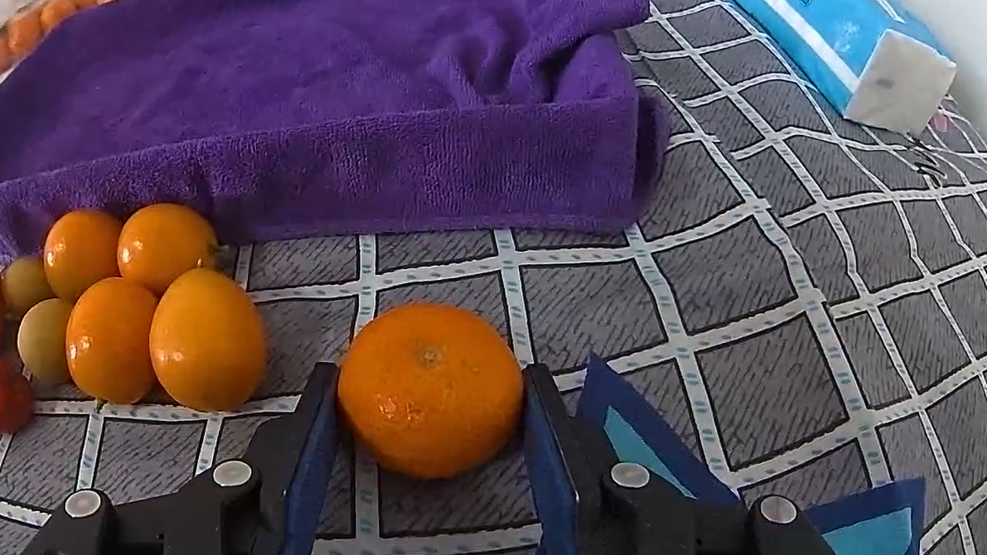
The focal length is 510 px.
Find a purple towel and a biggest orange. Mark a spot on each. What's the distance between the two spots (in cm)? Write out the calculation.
Purple towel: pixel (432, 82), depth ≈ 20.7 cm
Biggest orange: pixel (428, 381), depth ≈ 10.1 cm
Offset in the image plane ≈ 9.7 cm
Depth offset = 20.7 - 10.1 = 10.6 cm
Total distance = √(offset in the image plane² + depth offset²) = √(9.7² + 10.6²) = 14.4 cm
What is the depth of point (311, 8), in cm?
28.2
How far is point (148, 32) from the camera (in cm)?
28.2
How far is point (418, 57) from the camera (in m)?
0.223
